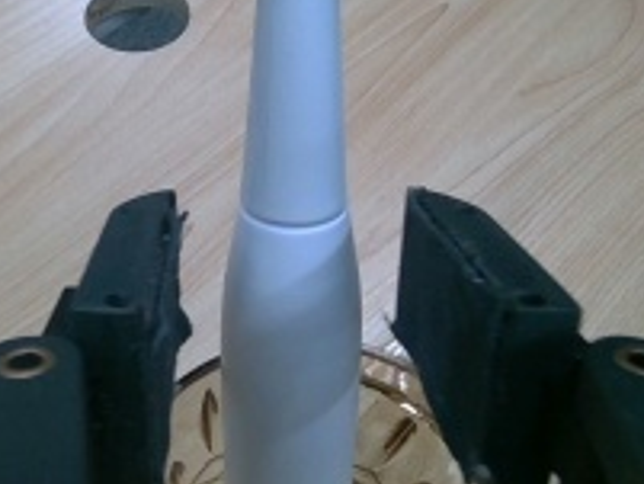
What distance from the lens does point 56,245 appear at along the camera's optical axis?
0.815 ft

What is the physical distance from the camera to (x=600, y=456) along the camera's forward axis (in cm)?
7.1

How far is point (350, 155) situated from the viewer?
0.288 metres

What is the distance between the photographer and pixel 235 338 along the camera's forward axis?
0.307 ft

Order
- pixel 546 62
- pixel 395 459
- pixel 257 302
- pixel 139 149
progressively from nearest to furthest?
pixel 257 302 → pixel 395 459 → pixel 139 149 → pixel 546 62

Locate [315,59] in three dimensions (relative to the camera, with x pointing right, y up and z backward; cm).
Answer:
(-0.1, 2.1, -8.1)

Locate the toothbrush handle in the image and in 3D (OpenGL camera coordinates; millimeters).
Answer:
(293,290), at (-4, -6, -89)

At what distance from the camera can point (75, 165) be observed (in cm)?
26.7

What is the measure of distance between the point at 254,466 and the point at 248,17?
10.22 inches

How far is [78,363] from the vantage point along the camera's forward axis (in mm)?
68

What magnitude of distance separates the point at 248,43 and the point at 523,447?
0.264 m

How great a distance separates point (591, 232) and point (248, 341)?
22.2 cm

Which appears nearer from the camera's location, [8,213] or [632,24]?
[8,213]

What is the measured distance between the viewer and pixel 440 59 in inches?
12.71

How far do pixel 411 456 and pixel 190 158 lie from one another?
0.512ft

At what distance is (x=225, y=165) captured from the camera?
0.277 metres

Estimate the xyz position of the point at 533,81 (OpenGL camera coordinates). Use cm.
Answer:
(9.2, 7.2, -32.3)

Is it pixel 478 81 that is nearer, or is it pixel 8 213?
pixel 8 213
